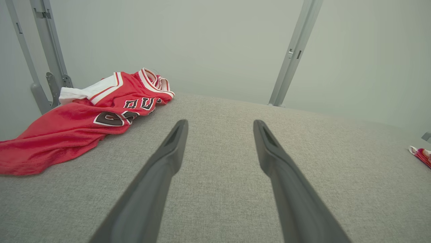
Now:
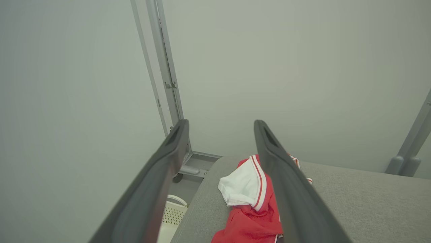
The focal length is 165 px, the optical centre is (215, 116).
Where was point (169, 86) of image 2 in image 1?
[42, 15]
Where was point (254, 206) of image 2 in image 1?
[91, 99]
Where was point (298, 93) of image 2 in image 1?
[188, 37]
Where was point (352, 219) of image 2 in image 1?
[197, 116]
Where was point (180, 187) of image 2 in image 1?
hidden
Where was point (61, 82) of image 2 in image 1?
out of view
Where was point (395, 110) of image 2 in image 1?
[264, 60]
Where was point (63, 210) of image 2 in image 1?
out of view
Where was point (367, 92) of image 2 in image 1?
[243, 41]
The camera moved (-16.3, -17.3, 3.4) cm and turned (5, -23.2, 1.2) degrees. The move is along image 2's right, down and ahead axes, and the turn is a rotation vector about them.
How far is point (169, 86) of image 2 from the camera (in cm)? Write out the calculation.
Match in image 1: (42, 15)
Lens distortion: too large to triangulate
Depth: about 80.9 cm
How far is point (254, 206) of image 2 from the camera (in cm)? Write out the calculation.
Match in image 1: (91, 99)
Lens distortion: small
With the camera's turn undone = (91, 99) rotated by (-5, 23.2, -1.2) degrees = (175, 117)
Parallax in y = 117 - 206 = -89 px
Pixels from centre = 117 - 116 = 1 px
Depth = (focal length * move down - pixels from centre * move ahead) / parallax = (165 * (-17.3) - 1 * 3.4) / (-89) = (-2854.5 - 3.4) / (-89) = -2857.9 / (-89) = 32.1 cm
